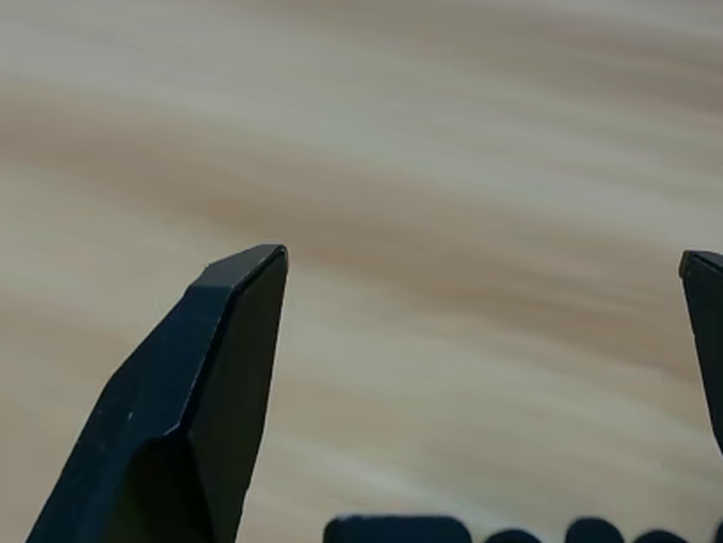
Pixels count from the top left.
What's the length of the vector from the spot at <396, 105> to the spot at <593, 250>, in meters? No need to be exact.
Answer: ~0.14 m
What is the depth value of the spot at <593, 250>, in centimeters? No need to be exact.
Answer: ~28 cm
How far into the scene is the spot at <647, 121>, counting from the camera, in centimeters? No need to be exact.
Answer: ~33 cm
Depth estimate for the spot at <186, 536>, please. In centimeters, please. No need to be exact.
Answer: ~9 cm
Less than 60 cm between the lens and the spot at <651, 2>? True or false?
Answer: true
